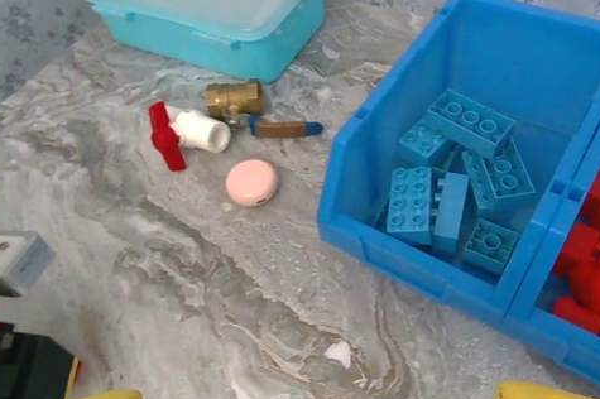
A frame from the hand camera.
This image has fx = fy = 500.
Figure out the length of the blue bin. 245 mm
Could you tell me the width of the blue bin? 152 mm
